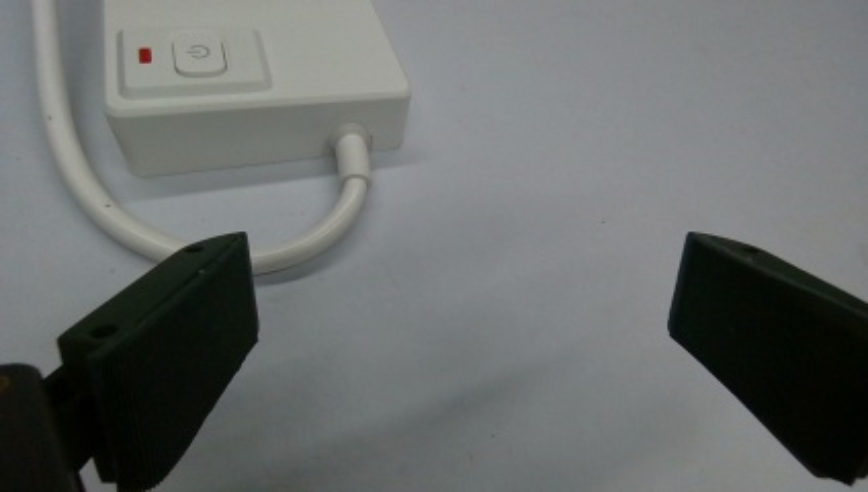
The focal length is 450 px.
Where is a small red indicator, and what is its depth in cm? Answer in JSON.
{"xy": [146, 56], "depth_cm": 12.3}
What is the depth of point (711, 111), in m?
0.219
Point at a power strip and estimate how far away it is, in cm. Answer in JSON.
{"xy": [242, 76], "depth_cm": 12.6}
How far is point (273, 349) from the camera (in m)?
0.114
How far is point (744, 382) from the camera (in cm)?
7.7
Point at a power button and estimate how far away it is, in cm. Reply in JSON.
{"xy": [197, 46], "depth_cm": 12.8}
